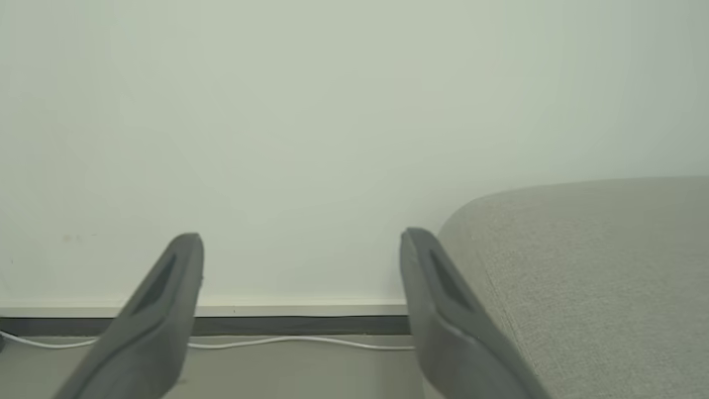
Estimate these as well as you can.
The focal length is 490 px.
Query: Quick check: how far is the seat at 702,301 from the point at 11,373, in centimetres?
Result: 96.8 cm
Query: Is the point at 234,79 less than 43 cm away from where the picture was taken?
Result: no
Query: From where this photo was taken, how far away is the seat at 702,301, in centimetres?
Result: 36.4 cm
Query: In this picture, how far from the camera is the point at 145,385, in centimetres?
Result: 7.6 cm
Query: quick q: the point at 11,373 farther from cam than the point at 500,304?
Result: yes
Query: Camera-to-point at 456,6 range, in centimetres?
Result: 63.0 cm
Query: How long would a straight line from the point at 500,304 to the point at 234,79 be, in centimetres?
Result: 45.5 cm
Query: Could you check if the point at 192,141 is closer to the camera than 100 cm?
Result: yes
